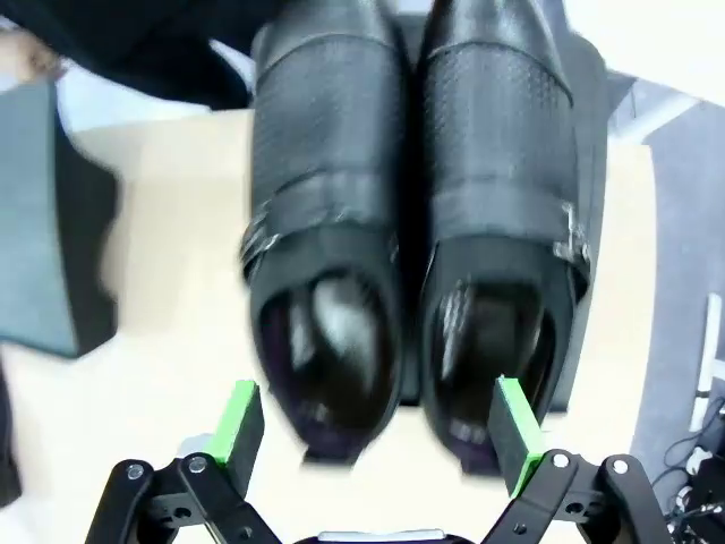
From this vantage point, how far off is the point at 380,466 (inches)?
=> Around 12.8 inches.
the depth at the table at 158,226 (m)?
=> Estimated at 0.348 metres.
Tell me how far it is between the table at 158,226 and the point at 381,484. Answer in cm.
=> About 30.8 centimetres, straight-line.
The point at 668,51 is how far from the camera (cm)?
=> The point at 668,51 sits about 30.2 centimetres away.
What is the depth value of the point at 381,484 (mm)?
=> Looks like 326 millimetres.
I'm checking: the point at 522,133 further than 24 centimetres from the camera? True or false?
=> false
